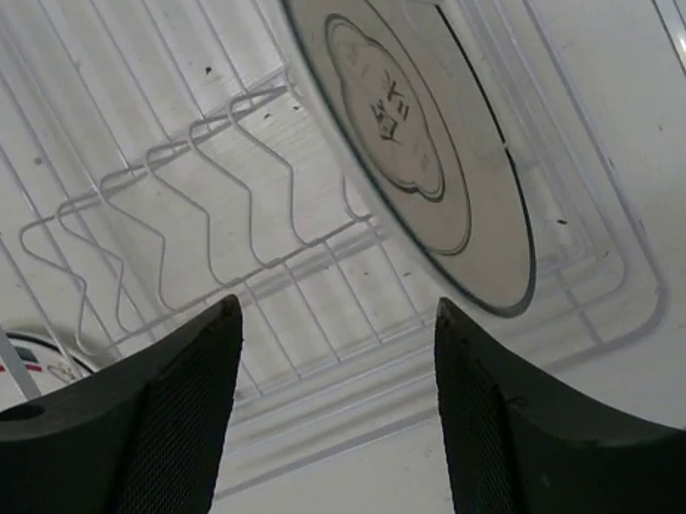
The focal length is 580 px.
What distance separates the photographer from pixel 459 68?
0.320 meters

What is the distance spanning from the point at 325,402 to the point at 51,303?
217mm

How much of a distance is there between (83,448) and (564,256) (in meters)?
0.322

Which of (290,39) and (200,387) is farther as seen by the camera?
(290,39)

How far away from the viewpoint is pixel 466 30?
327 millimetres

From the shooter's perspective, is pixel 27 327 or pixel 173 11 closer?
pixel 173 11

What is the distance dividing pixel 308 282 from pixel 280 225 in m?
0.042

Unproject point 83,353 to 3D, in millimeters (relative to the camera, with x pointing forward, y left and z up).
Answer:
(435, 192, -72)

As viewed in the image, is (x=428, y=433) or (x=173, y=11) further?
(x=428, y=433)

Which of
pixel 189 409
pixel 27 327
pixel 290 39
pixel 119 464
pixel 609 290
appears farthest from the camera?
pixel 27 327

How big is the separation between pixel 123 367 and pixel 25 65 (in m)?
0.373

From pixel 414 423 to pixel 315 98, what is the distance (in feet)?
0.956

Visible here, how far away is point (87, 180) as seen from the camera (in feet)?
1.321

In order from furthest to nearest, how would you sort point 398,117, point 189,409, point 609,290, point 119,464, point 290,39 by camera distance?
point 609,290 > point 398,117 > point 290,39 > point 189,409 > point 119,464

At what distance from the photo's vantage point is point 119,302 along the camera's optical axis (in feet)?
1.365

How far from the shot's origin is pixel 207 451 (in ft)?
0.391

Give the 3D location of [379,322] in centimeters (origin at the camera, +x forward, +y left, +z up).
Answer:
(38.0, -2.4, -4.3)

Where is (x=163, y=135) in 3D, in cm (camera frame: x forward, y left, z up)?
(38.2, 11.8, 8.0)

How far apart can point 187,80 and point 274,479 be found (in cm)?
28.5

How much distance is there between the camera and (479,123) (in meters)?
0.322

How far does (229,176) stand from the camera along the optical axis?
0.377m

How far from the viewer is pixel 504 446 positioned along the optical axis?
76mm

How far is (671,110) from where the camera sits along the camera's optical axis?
314 mm
